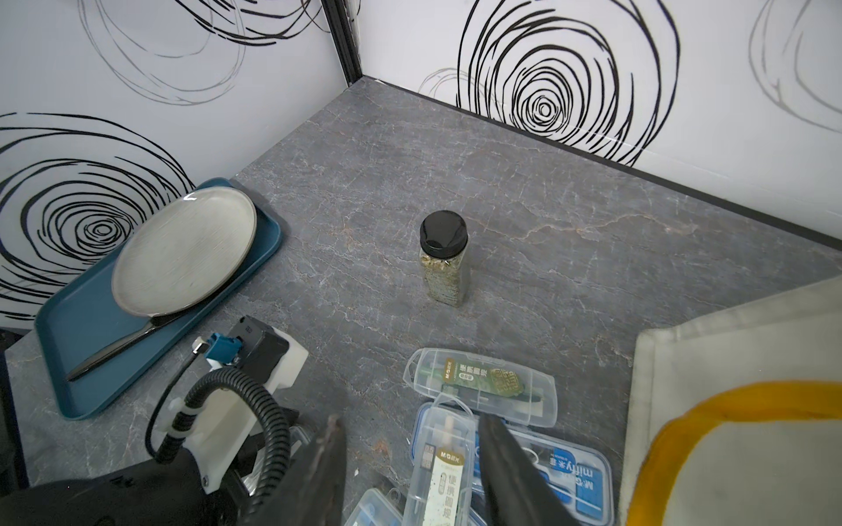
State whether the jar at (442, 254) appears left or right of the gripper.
right
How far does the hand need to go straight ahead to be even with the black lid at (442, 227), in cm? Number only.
18.2
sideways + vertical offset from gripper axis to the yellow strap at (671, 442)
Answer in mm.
right 158; down 86
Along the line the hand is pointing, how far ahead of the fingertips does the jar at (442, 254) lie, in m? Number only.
0.168
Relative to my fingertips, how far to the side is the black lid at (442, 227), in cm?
right 2.5
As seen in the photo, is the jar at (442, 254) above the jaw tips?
Yes.
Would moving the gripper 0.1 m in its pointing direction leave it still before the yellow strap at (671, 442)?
No.
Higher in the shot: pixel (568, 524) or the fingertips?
The fingertips.
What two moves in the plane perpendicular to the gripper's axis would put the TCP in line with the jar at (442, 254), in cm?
right 2.4; down 2.1
